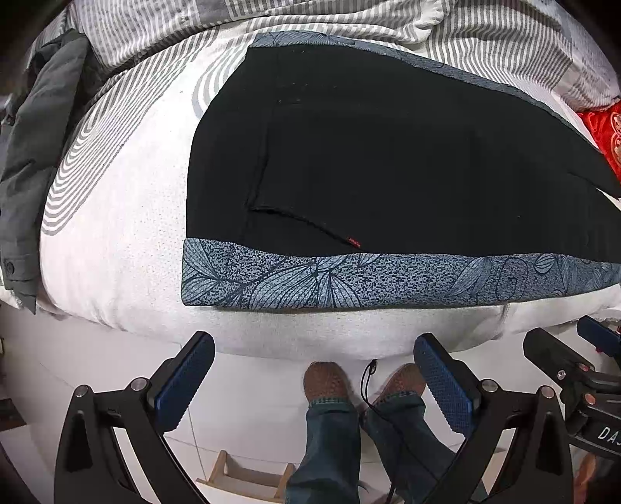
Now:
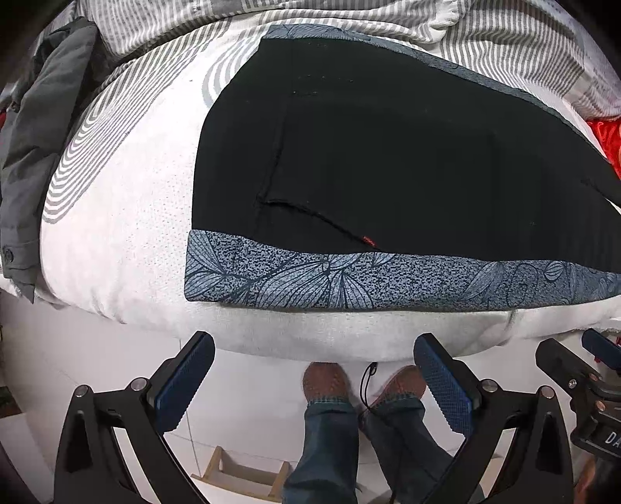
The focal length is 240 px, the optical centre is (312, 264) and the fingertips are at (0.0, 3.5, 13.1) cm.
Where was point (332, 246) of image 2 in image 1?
[319, 249]
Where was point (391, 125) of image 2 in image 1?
[375, 129]
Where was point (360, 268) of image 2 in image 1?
[347, 268]
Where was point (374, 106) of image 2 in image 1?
[358, 111]
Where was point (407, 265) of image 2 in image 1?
[392, 264]
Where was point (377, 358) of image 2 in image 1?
[371, 355]
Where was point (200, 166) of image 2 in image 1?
[192, 176]
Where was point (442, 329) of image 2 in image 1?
[433, 325]
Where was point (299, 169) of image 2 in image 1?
[285, 176]
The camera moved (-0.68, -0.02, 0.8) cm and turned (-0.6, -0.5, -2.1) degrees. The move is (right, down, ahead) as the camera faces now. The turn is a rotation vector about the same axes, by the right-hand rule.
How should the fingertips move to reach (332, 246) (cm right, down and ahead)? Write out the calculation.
Same point in image 1: (319, 249)
Lens distortion: small
With the camera's turn undone = (319, 249) rotated by (0.6, 0.5, 2.1) degrees = (322, 247)
Disparity in x = 322 - 332 = -10 px
Pixels from centre = 322 - 312 = 10 px
Depth = (focal length · move right - pixels from centre · move ahead) / disparity = (240 · (-0.68) - 10 · 0.8) / (-10) = (-163.2 - 8) / (-10) = -171.2 / (-10) = 17.1 cm
Right of the camera = (x - centre x) · depth / focal length = (332 - 312) · 17.1 / 240 = 1.4 cm
Down from the camera = (y - centre y) · depth / focal length = (246 - 264) · 17.1 / 240 = -1.3 cm
From the fingertips = (right, down, depth) - fingertips = (1.4, -1.3, 17.1) - (0.0, 3.5, 13.1) = (1.4, -4.8, 4.0) cm
Between the fingers? no
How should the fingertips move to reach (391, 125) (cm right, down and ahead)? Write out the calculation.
Same point in image 1: (375, 129)
Lens distortion: too large to triangulate
Depth ≈ 17.2 cm
Right of the camera ≈ 6.8 cm
Down from the camera ≈ -11.8 cm
From the fingertips = (right, down, depth) - fingertips = (6.8, -11.8, 17.2) - (0.0, 3.5, 13.1) = (6.8, -15.3, 4.1) cm
Between the fingers? no
